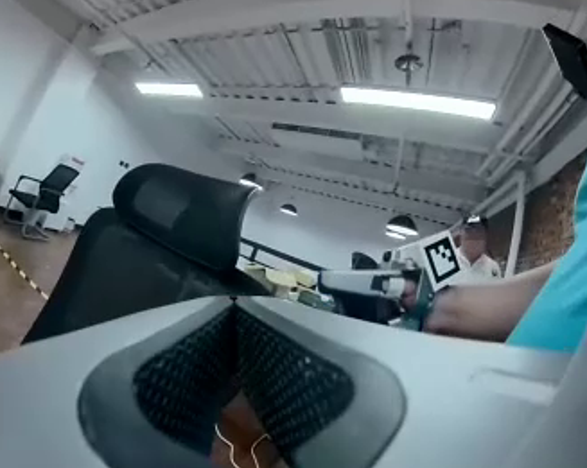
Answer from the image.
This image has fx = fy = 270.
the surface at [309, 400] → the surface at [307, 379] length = 0.7 centimetres
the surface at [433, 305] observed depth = 34.0 centimetres
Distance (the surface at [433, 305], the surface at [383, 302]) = 6.7 centimetres
